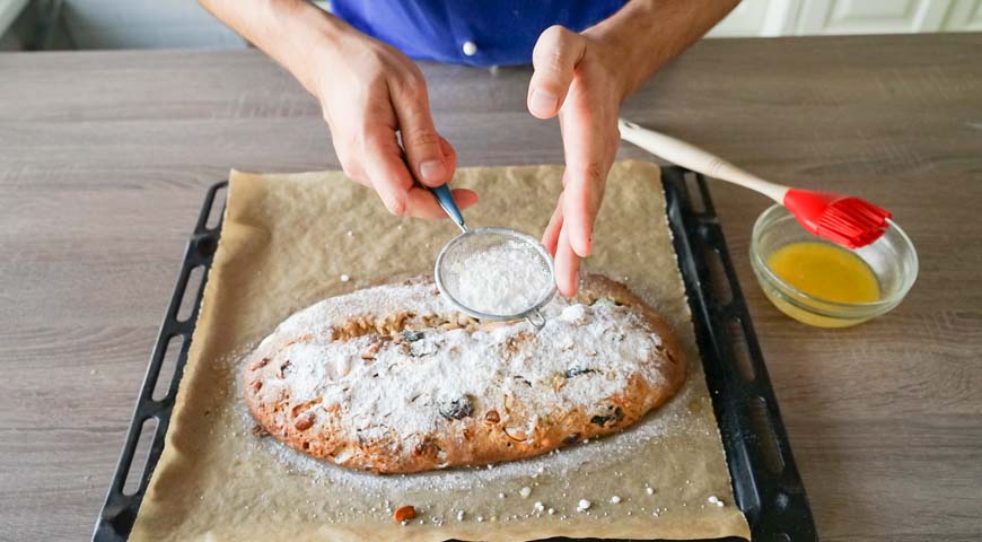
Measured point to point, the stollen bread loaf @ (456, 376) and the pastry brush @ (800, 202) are 26 cm apart.
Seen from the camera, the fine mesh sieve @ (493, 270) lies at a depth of 54 cm.
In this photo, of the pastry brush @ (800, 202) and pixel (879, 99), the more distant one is pixel (879, 99).
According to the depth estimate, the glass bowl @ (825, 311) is 56 cm from the camera.
